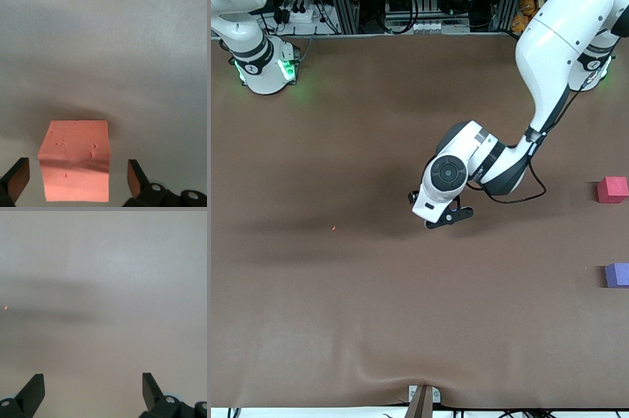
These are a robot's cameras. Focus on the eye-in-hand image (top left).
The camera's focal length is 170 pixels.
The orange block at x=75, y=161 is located 3.6 cm from the end effector's fingertips.
